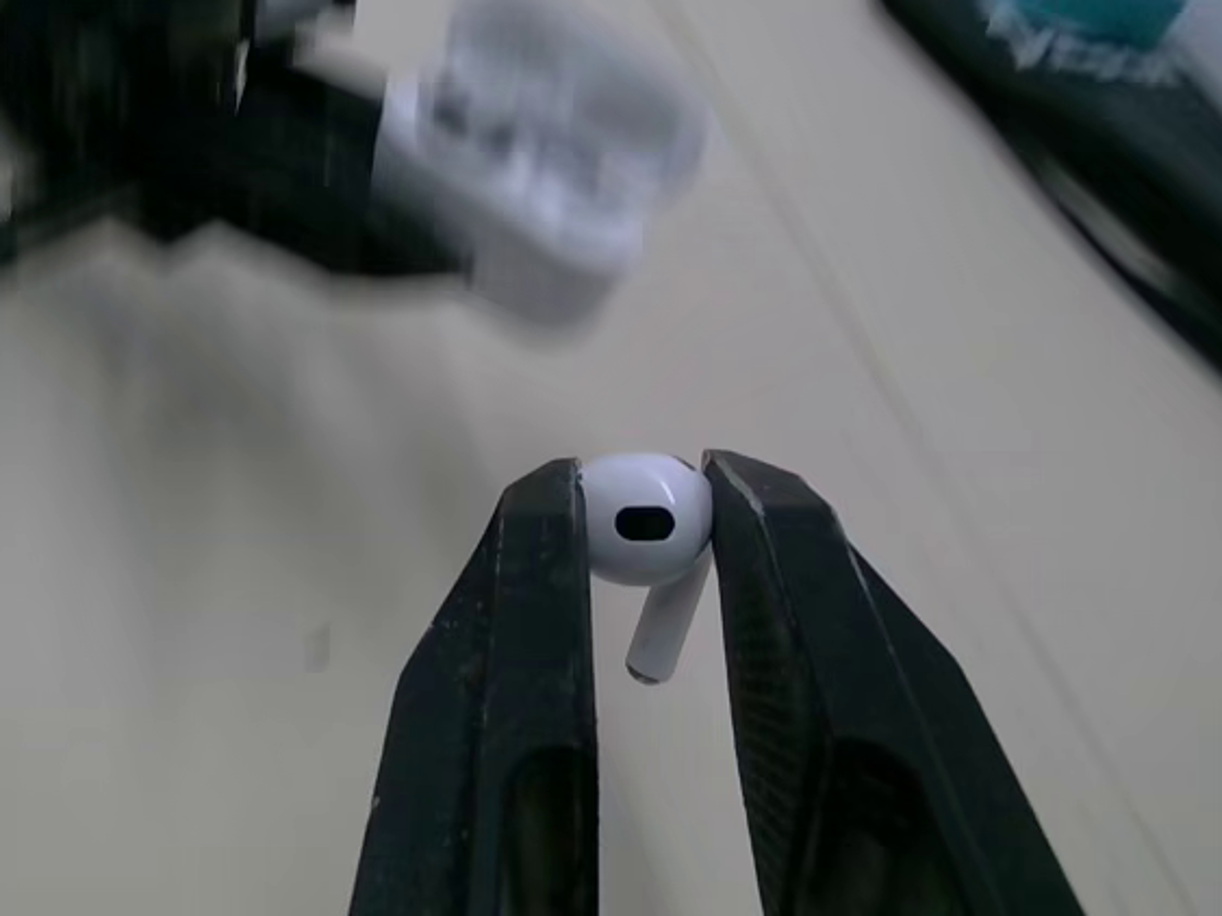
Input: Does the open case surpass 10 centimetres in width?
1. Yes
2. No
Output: 2.
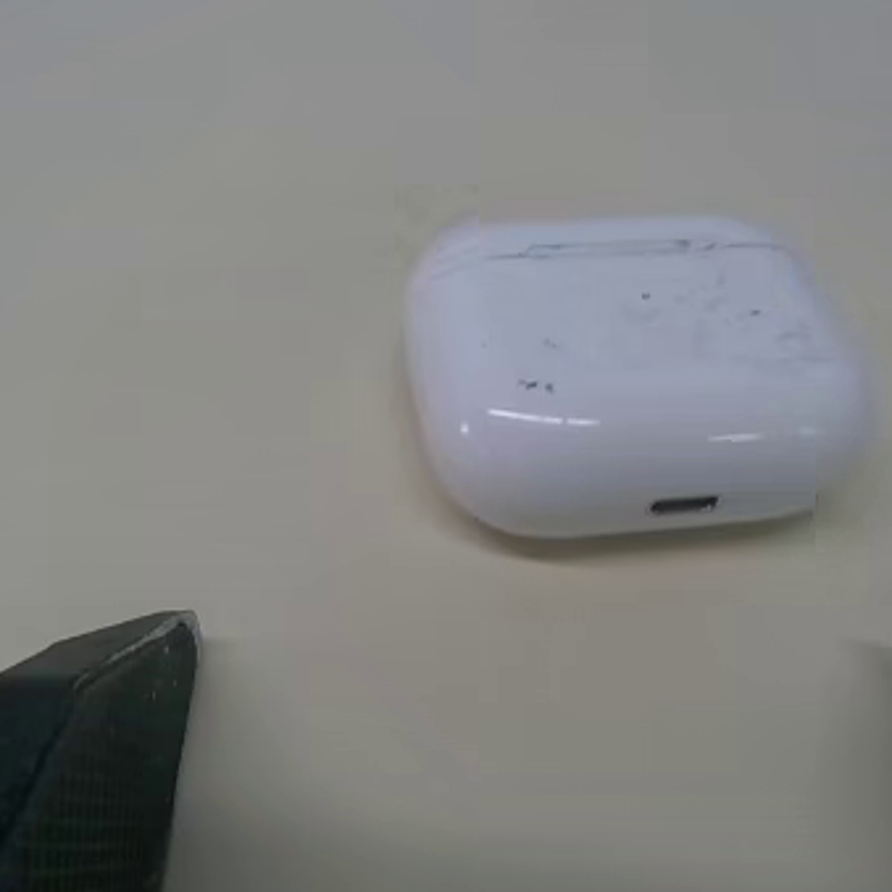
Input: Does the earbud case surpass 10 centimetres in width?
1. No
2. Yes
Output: 1.
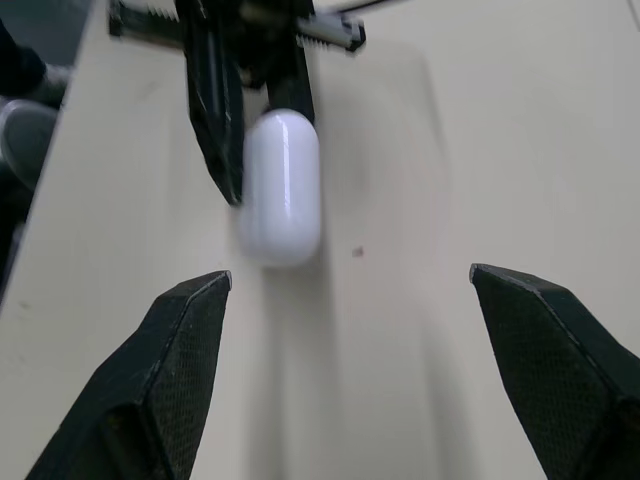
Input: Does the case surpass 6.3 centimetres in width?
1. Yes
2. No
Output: 2.
